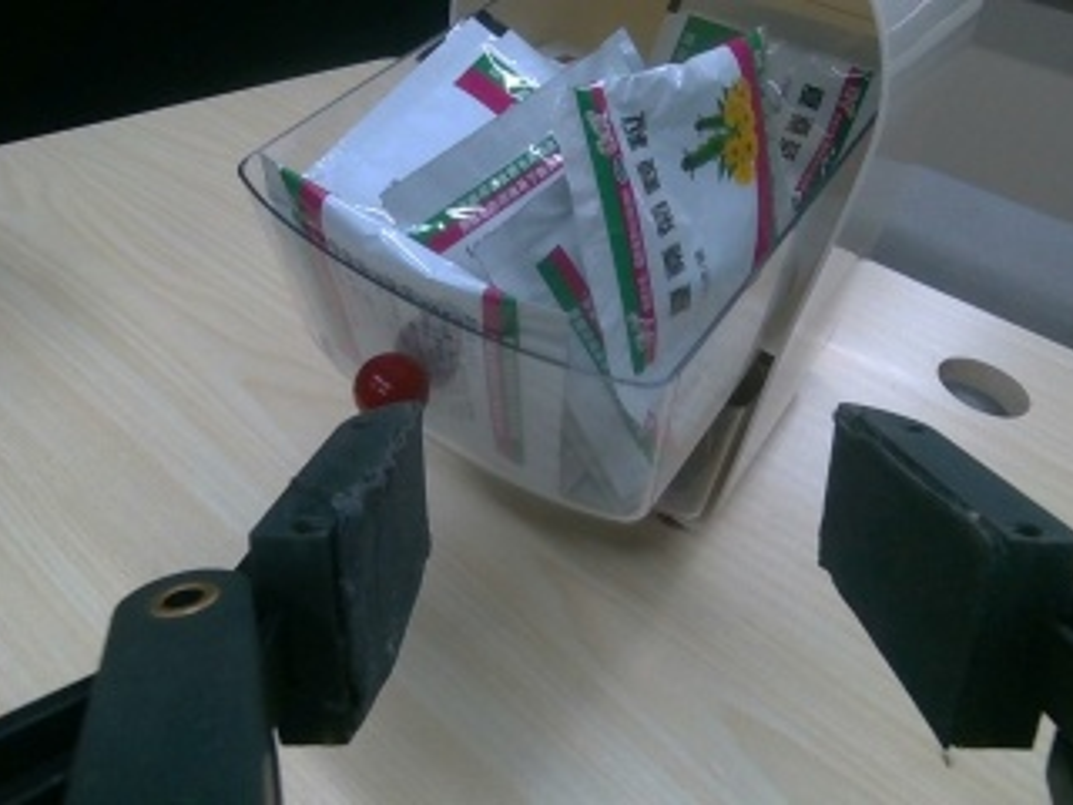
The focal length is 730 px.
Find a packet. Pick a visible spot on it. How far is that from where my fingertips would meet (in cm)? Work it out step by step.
Where the fingertips would meet: at (615, 458), depth ≈ 11.2 cm
Packet: at (662, 132), depth ≈ 14.8 cm
Ahead = object depth − fingertip depth = 14.8 − 11.2 = 3.6 cm
Right of the fingertips ≈ 1.2 cm
Down from the fingertips ≈ -6.4 cm
Distance = √(ahead² + right² + down²) = √(3.6² + 1.2² + (-6.4)²) = 7.4 cm
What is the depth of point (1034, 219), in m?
2.058
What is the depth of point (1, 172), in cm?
42.0
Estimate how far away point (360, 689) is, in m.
0.074
